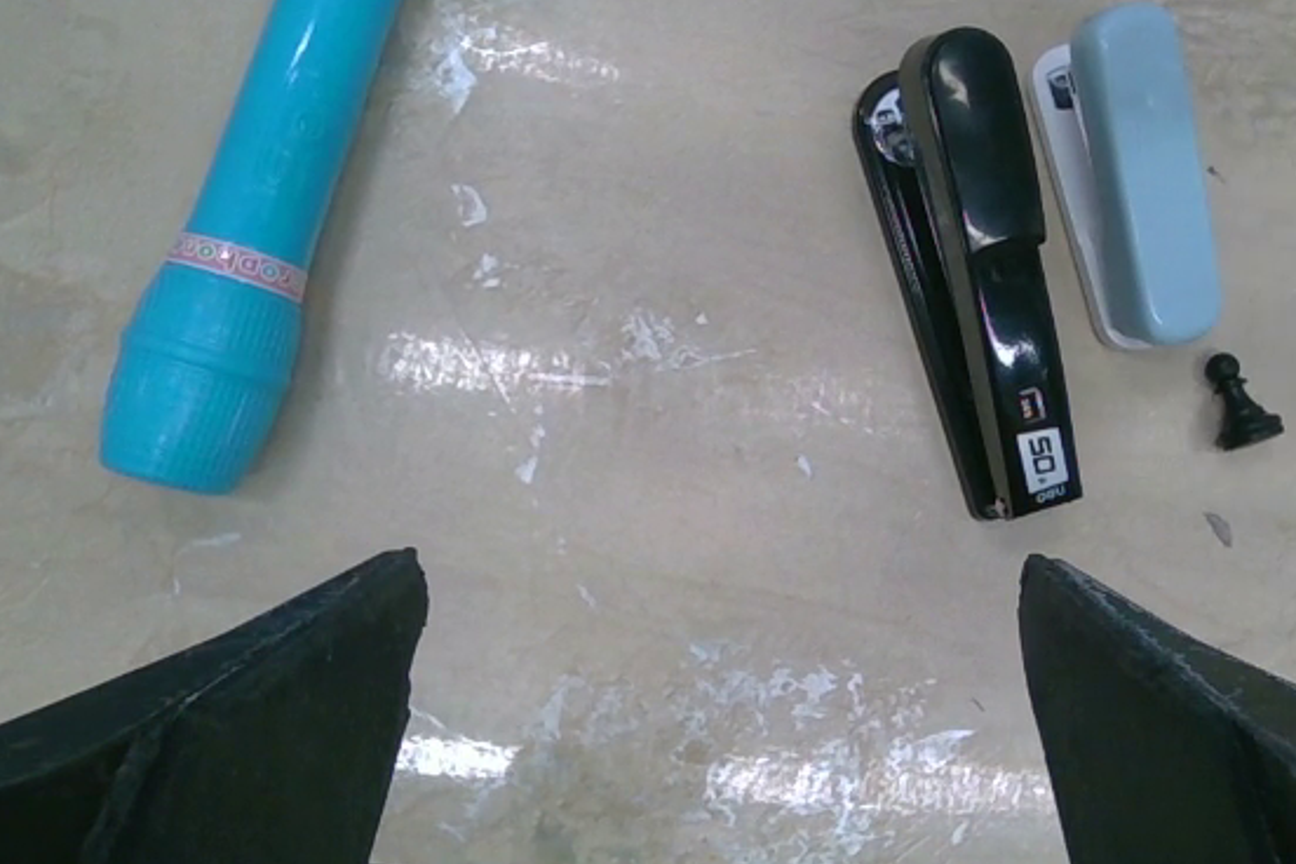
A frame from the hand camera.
How long is the black stapler from one end to the other?
14 cm.

The black pawn seen at (1254, 426) is how far from the black stapler seen at (937, 125)?
15 cm.

the black pawn or the turquoise torch nearer to camera
The turquoise torch.

How much distance separates the camera from the black stapler?
28 cm.

